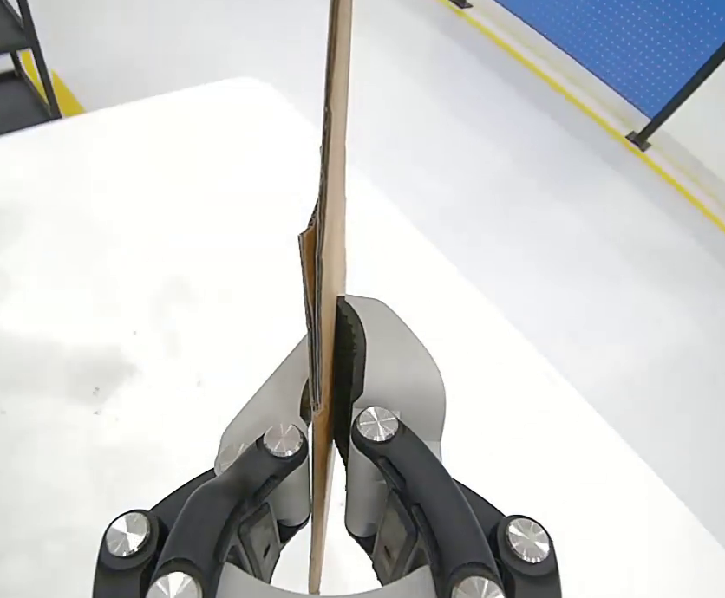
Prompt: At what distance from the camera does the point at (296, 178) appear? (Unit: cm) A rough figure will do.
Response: 57 centimetres.

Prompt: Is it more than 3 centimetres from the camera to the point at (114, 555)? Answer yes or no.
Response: Yes.

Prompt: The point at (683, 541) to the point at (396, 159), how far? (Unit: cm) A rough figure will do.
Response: 158 centimetres.

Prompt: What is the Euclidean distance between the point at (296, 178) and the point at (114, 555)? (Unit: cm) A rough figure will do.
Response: 54 centimetres.

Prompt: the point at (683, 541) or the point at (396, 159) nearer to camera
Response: The point at (683, 541).

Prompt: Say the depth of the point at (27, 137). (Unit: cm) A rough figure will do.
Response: 49 centimetres.

